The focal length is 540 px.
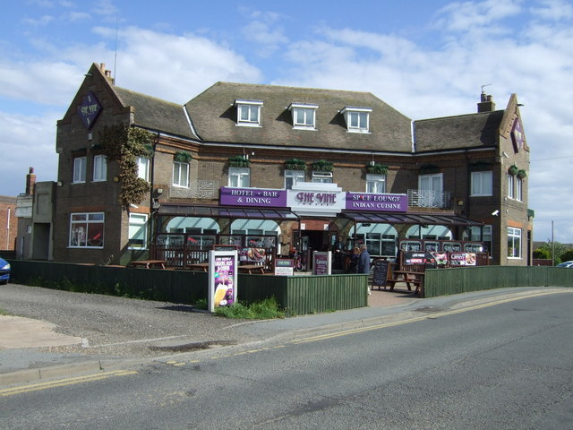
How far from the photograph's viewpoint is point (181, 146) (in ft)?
94.3

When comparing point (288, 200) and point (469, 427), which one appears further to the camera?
point (288, 200)

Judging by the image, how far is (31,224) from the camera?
3081 cm

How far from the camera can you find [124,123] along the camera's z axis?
26.2m

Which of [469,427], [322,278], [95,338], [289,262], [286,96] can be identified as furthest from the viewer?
[286,96]

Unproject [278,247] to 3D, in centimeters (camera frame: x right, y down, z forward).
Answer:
(-40, 172, 2872)

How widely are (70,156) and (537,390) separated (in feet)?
86.3

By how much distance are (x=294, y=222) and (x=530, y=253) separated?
16.4 meters

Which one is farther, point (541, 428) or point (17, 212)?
point (17, 212)

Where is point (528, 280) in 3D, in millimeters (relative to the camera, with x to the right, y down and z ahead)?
(12476, 3390, 28062)

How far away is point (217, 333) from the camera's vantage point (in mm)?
11508

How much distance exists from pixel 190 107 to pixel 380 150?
11.5 m

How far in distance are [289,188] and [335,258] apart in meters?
5.00

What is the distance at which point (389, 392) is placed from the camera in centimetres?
710

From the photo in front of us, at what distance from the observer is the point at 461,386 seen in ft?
24.5

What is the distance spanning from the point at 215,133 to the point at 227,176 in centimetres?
257

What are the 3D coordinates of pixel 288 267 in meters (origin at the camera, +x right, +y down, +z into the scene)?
(0.08, 1.91, 19.83)

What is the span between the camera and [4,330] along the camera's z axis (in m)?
10.8

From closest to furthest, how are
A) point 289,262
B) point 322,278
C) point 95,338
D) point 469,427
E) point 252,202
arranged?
point 469,427 → point 95,338 → point 322,278 → point 289,262 → point 252,202

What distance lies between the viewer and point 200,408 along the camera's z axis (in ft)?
20.6

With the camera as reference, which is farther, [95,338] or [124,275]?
[124,275]

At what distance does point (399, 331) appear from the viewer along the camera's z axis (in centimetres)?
1235

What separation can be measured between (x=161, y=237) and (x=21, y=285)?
5930 millimetres
